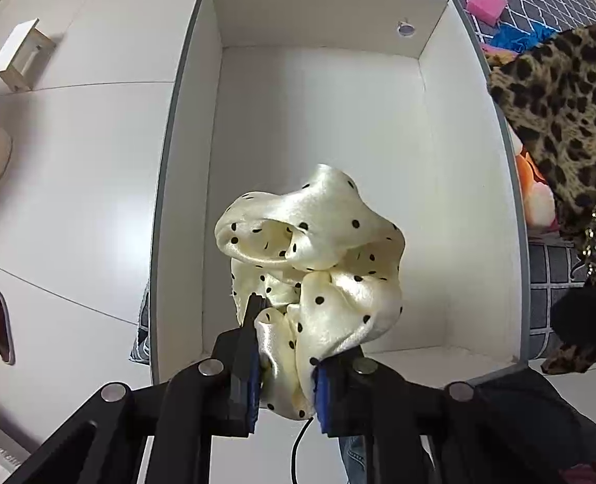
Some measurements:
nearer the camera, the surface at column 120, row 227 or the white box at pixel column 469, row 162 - The white box at pixel column 469, row 162
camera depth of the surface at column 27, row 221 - 795 mm
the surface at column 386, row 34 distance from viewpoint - 243 mm
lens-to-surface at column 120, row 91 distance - 864 mm
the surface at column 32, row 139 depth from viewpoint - 841 mm
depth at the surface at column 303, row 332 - 80 mm
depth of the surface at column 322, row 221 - 80 mm
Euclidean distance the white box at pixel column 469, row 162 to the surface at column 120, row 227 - 860 mm
